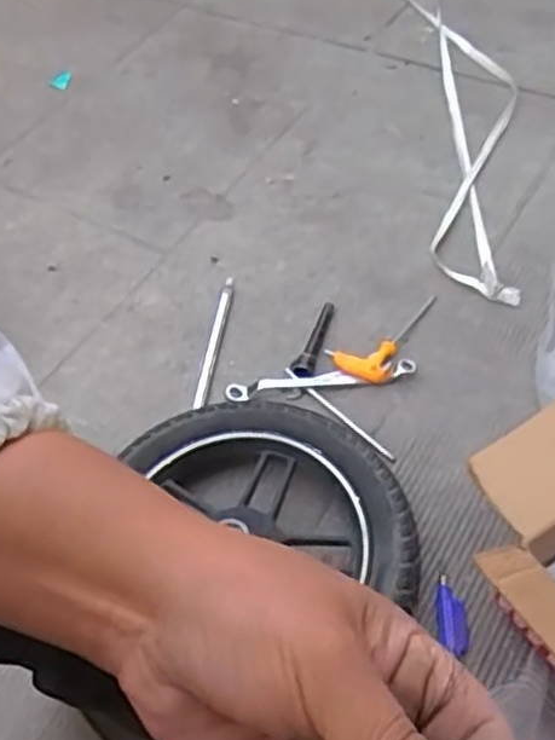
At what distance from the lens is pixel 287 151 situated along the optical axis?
1.347 m

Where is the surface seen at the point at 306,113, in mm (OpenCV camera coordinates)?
(50, -445, 1396)

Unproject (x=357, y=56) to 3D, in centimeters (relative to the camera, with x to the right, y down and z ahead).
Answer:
(15.4, -60.8, 156.1)

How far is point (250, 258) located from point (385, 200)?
0.812ft

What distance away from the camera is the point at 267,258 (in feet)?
3.812

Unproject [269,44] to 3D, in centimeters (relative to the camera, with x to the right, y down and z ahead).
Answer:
(-1.6, -62.8, 154.8)

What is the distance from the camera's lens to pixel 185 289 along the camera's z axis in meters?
1.148

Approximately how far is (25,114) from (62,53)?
150 mm

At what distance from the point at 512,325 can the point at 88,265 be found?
609 millimetres

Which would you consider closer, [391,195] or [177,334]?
[177,334]

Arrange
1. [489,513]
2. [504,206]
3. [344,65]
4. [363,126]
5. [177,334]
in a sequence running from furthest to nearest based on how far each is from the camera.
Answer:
[344,65] > [363,126] > [504,206] > [177,334] > [489,513]

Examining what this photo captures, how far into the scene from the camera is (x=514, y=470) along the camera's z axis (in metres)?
0.766

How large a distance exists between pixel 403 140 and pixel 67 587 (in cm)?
119.1

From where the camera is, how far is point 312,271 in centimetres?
114.7

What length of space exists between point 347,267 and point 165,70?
67.6 centimetres

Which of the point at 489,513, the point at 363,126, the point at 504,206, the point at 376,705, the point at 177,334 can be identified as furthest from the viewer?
the point at 363,126

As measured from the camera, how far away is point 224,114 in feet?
4.686

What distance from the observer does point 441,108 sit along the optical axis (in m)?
1.380

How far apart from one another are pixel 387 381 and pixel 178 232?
1.379ft

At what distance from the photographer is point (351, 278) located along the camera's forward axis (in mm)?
1136

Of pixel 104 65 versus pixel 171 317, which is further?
pixel 104 65

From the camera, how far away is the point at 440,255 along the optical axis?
1159mm

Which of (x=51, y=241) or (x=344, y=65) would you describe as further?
(x=344, y=65)
